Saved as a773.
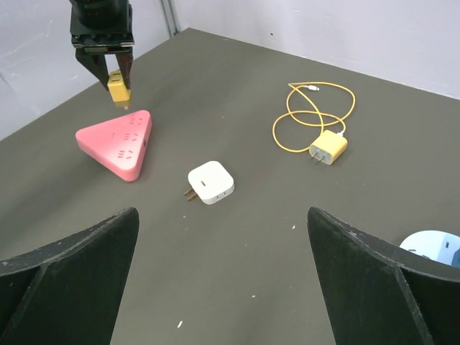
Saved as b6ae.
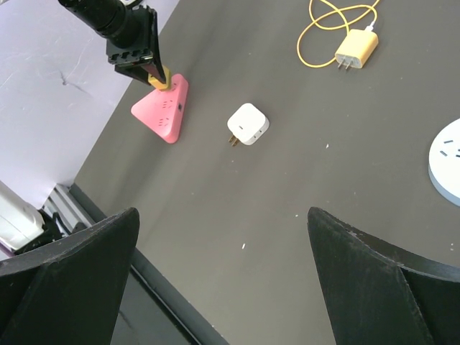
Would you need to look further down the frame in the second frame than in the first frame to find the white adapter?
no
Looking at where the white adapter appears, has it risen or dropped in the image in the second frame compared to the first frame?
risen
